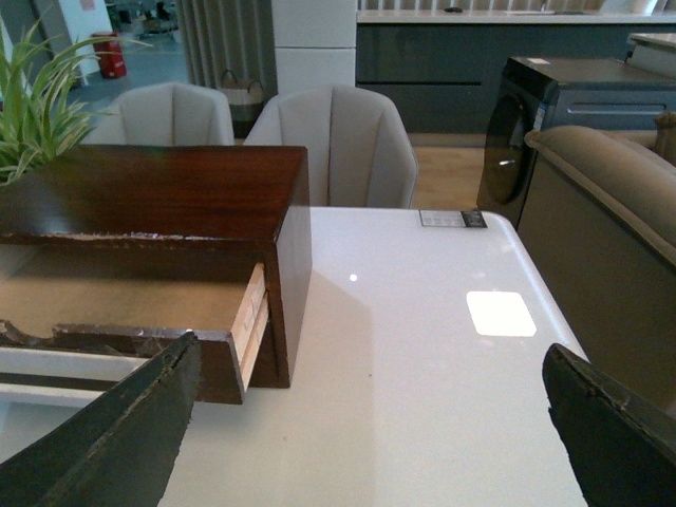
**Question:** Which is farther out, the spot at (318, 141) or the spot at (313, 268)?
**Answer:** the spot at (318, 141)

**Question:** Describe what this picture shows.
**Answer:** A dark brown wooden box with an open drawer sits on a glossy white table between two black gripper fingers, with pale padded chairs, a green plant and a dark front-loading appliance around it.

**Question:** how about the small label @ (453, 218), is it farther than 200 centimetres from the camera
Write 1 for yes and 0 for no.
**Answer:** 0

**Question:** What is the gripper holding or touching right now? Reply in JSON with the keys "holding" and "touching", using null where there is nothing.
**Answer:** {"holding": null, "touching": null}

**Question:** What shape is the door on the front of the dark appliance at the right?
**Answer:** Round

